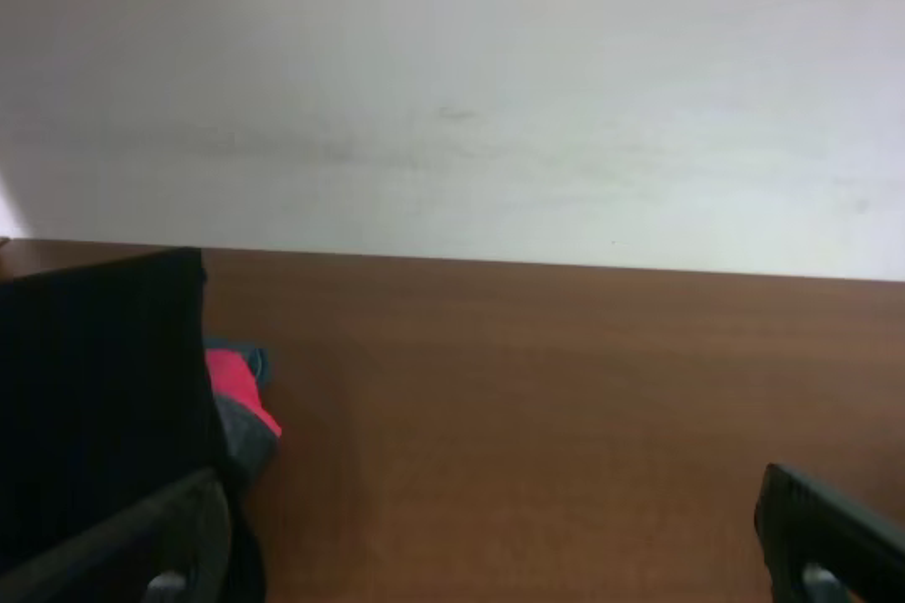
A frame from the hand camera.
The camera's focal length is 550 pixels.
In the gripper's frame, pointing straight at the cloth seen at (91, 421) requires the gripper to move down.
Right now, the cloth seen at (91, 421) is 311 millimeters from the gripper tips.
